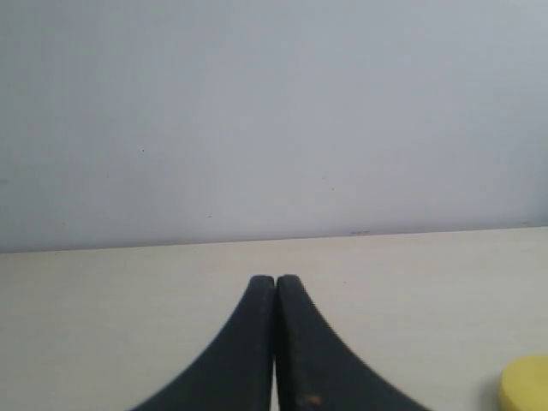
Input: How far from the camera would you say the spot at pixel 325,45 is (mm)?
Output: 626
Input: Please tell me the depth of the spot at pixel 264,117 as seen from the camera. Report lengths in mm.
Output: 664
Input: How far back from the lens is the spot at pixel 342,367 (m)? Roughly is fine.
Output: 0.07
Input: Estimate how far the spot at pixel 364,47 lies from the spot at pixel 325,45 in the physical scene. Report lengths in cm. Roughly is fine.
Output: 6
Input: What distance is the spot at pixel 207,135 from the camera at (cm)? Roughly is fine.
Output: 67
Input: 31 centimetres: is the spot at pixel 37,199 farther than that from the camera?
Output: yes
